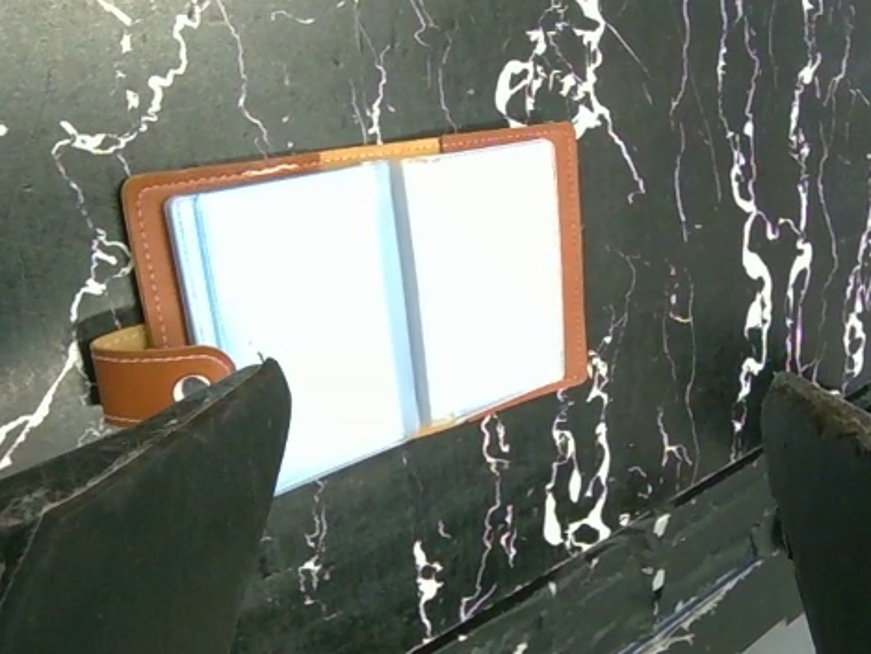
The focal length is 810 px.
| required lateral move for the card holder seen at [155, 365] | left |
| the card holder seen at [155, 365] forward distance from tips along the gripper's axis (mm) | 32 |
